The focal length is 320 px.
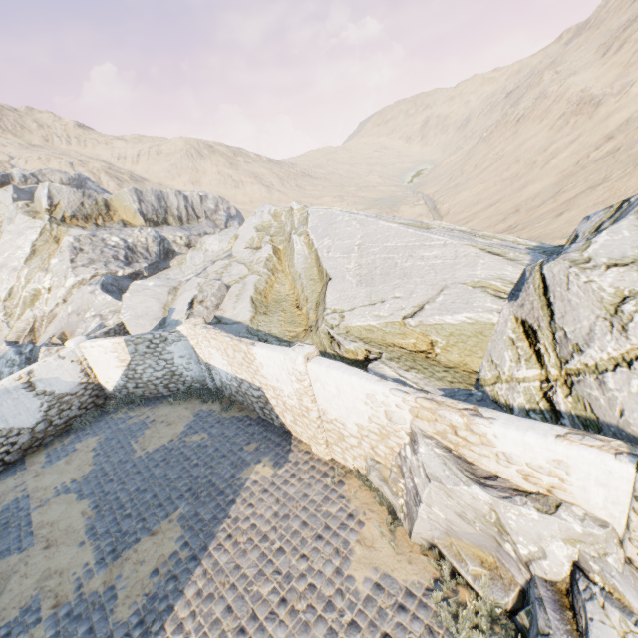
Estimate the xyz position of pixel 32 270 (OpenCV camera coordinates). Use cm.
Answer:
(-2415, -407, 2688)

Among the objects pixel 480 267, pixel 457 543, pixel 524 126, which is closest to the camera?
pixel 457 543

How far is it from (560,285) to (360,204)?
197ft

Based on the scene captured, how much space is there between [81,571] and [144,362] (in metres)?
7.72

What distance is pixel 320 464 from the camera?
8664 millimetres

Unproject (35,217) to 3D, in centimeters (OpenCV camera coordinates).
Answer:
(-2469, -881, 2777)

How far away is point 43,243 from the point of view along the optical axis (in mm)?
27547

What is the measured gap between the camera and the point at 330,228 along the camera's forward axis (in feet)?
48.9

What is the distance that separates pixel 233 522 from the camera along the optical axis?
7.63m

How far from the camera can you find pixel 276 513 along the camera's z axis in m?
7.59

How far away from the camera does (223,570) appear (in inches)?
262

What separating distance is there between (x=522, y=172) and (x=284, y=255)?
45.2 metres

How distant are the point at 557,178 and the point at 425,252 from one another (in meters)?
39.5

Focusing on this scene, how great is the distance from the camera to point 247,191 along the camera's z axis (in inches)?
2655

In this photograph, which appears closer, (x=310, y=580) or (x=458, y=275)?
(x=310, y=580)

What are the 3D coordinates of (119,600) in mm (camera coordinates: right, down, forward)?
(-4129, 5818, 6590)

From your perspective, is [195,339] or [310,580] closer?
[310,580]

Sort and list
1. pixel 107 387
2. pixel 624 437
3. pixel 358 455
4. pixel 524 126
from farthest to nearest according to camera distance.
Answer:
pixel 524 126, pixel 107 387, pixel 358 455, pixel 624 437

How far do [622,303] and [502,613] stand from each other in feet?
16.9

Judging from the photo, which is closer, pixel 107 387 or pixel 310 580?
pixel 310 580

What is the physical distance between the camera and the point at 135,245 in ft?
85.3

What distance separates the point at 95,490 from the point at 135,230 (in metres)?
22.9

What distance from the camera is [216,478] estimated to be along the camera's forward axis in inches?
356
